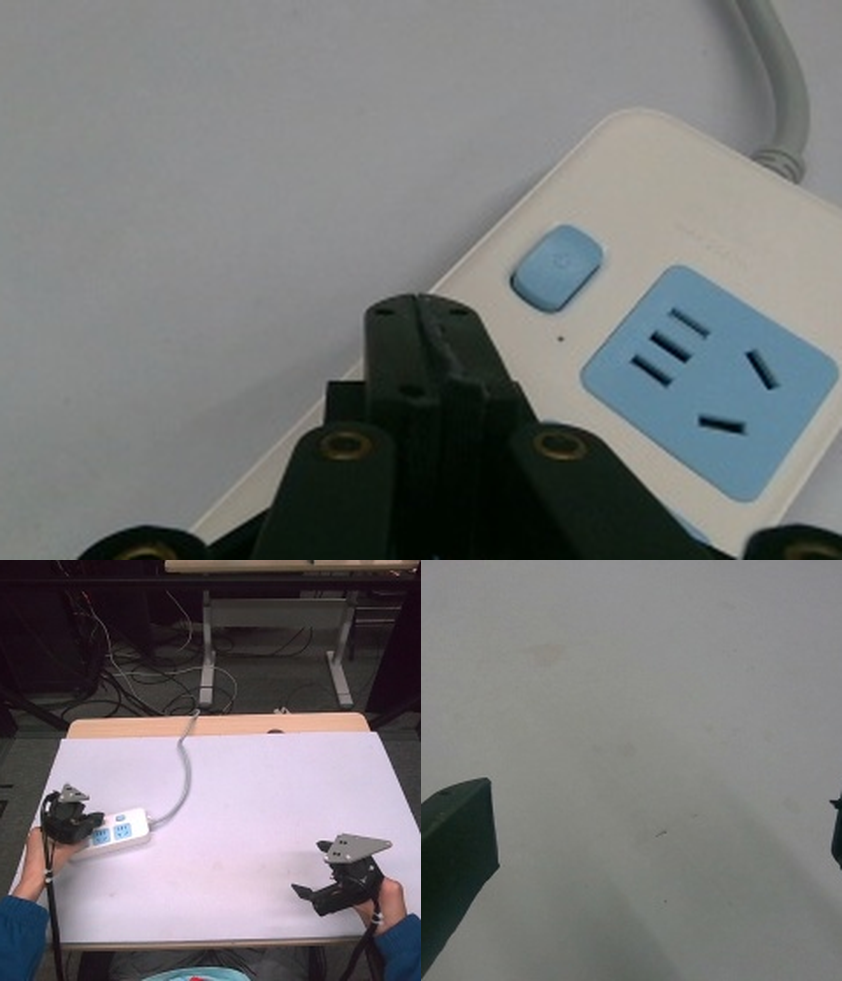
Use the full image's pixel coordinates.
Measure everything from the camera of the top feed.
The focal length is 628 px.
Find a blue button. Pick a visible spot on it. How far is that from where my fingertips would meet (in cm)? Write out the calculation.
Where the fingertips would meet: pixel (428, 357), depth ≈ 11.2 cm
Blue button: pixel (558, 266), depth ≈ 11.9 cm
Ahead = object depth − fingertip depth = 11.9 − 11.2 = 0.7 cm
Right of the fingertips ≈ 2.5 cm
Down from the fingertips ≈ -1.7 cm
Distance = √(ahead² + right² + down²) = √(0.7² + 2.5² + (-1.7)²) = 3.1 cm
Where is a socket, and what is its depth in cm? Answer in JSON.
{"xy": [713, 379], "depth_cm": 11.0}
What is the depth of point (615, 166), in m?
0.130
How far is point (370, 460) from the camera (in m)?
0.070
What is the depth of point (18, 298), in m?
0.160
